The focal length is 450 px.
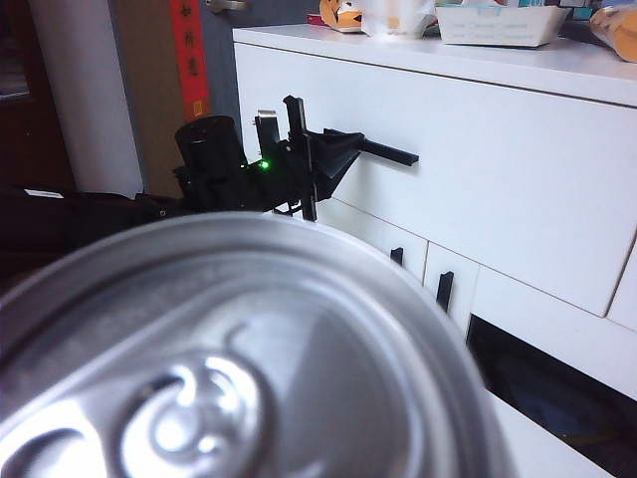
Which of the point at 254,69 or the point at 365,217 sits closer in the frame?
the point at 365,217

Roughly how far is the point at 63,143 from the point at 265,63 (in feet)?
5.651

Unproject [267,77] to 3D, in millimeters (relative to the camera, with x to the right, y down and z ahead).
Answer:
(-87, -246, 695)

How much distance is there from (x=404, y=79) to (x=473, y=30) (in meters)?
0.098

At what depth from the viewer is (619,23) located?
0.415 meters

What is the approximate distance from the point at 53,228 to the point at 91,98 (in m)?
1.917

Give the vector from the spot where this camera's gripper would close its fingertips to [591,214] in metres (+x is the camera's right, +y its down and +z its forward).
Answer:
(0.248, -0.058, 0.311)

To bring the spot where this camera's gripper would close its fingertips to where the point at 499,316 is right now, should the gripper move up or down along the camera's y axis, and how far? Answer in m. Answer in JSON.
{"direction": "down", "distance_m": 0.052}

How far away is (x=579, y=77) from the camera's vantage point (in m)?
0.377

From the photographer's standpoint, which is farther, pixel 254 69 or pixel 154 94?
pixel 154 94

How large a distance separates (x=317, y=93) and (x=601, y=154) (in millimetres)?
365

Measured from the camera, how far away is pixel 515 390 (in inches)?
21.17

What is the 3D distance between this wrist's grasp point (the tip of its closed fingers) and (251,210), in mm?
401

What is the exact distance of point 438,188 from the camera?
0.523 meters

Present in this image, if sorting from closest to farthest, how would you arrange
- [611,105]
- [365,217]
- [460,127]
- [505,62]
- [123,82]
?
[611,105] < [505,62] < [460,127] < [365,217] < [123,82]

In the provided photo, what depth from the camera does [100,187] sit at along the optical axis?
2268 millimetres

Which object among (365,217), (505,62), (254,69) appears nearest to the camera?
(505,62)

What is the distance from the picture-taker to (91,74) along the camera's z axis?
1.945 metres

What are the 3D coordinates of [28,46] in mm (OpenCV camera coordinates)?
(-1195, -773, 1825)

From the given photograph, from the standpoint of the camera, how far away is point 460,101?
46.6cm

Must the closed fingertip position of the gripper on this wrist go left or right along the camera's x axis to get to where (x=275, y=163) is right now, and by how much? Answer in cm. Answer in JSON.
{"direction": "left", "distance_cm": 4.6}

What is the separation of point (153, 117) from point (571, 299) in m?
1.831

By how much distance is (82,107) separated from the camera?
2022 millimetres

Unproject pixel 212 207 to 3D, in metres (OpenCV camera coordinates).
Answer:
(-0.113, -0.030, 0.459)

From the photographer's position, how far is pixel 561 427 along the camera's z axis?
506mm

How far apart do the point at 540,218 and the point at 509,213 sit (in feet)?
0.107
